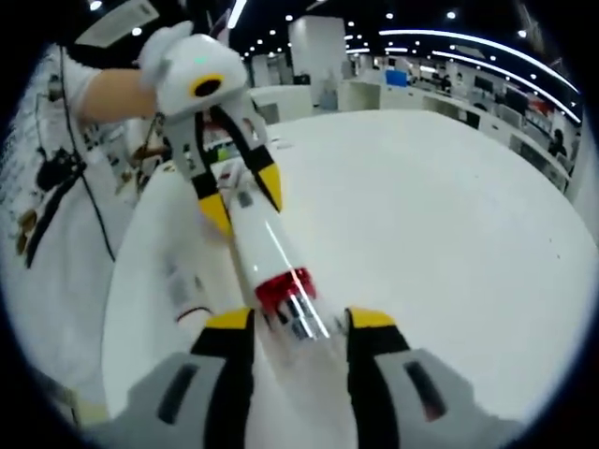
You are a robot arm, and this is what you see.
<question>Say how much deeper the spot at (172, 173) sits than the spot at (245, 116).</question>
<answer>0.205 meters.</answer>
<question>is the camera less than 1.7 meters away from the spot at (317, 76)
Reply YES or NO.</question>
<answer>NO</answer>
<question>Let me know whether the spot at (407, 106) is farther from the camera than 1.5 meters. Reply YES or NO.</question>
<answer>YES</answer>
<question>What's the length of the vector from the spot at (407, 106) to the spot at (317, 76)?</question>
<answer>Around 2.378 meters.</answer>
